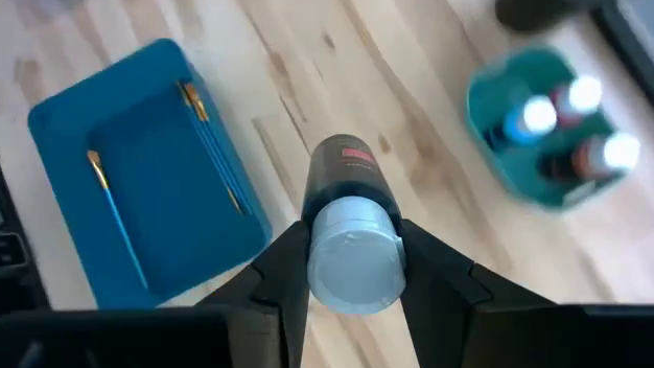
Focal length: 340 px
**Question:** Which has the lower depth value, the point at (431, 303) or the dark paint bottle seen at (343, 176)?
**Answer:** the point at (431, 303)

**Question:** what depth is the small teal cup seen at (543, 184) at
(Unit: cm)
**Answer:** ~37.0cm

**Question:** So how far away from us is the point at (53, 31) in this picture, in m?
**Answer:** ~0.445m

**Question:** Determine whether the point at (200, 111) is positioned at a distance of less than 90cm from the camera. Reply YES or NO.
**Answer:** YES

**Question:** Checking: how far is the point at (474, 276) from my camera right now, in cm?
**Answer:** ~6.9cm

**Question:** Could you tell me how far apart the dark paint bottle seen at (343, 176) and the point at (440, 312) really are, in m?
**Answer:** ~0.053m

